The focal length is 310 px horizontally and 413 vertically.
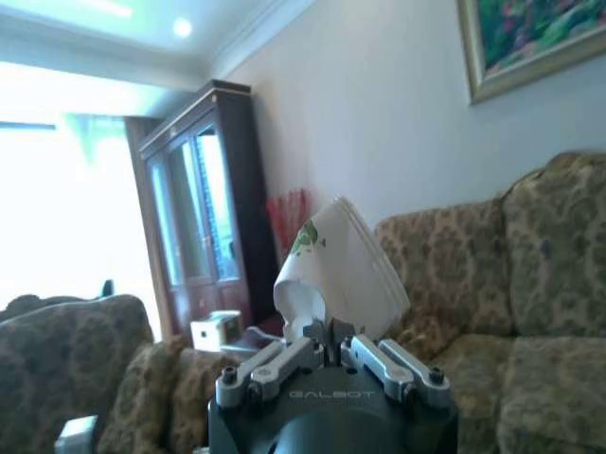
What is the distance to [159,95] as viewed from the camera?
3237mm

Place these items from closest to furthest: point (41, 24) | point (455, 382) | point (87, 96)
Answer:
point (455, 382), point (41, 24), point (87, 96)

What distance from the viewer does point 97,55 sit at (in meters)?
2.740

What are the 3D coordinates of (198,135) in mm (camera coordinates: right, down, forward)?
(-1021, -685, 2902)

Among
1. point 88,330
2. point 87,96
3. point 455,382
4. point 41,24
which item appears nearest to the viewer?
point 455,382

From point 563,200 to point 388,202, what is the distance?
1.017 meters

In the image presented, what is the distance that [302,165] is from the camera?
269.6cm

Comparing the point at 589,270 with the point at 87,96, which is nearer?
the point at 589,270

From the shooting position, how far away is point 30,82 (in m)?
2.620

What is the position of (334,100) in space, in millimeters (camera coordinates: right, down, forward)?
(221, -778, 2423)

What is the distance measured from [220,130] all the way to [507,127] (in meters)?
2.098

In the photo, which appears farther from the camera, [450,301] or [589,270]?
[450,301]

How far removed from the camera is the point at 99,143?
3.542 m

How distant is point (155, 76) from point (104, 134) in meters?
1.034

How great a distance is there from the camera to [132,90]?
3048 mm

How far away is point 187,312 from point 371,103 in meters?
2.581

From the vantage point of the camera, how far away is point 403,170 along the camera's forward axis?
213.6 centimetres

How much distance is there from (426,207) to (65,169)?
3666 mm

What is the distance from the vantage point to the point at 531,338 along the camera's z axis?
143.0 centimetres

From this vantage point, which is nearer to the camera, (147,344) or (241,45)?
(147,344)

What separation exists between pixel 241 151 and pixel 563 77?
2.259 meters

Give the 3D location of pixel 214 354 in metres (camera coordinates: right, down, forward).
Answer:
(-0.446, 0.442, 1.489)

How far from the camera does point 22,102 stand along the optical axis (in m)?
2.850
